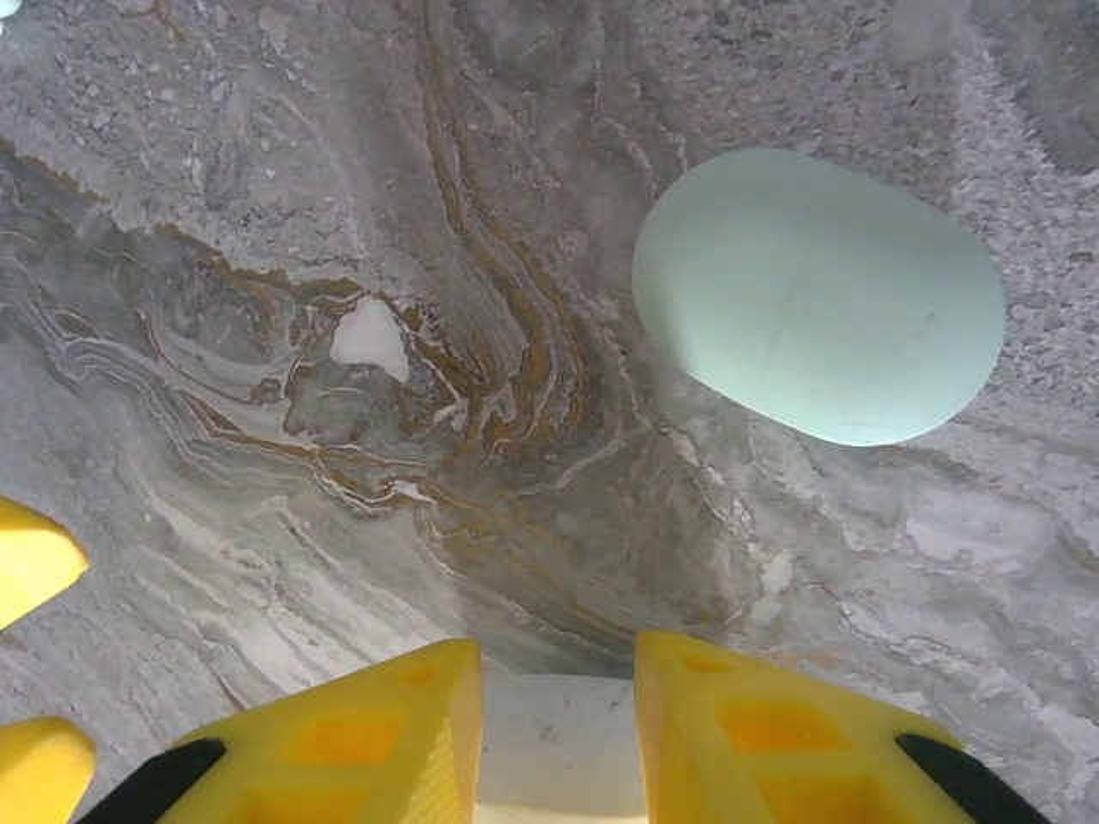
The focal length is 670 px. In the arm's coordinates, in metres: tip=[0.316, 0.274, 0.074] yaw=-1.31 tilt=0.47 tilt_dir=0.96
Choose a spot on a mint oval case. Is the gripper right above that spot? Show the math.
Mint oval case: pixel (818, 290)
Spot straight below the gripper: (638, 552)
Error right in the picture ≈ 0.035 m
Error up in the picture ≈ 0.052 m
Picture right, in the arm's axes = (cos(yaw), sin(yaw)) = (cos(-1.31), sin(-1.31)) = (0.258, -0.966)
Picture up, in the arm's axes = (-sin(yaw), cos(yaw)) = (0.966, 0.258)
Move = error right × picture right + error up × picture up = 0.035 × (0.258, -0.966) + 0.052 × (0.966, 0.258) = (0.059, -0.020) m
Goal = tip + move = (0.316, 0.274) + (0.059, -0.020) = (0.375, 0.254) m
Distance to move = √(0.059² + (-0.020)²) = 0.062 m
Lined up (within 0.02 m)? 0.062 ≥ 0.02, so no
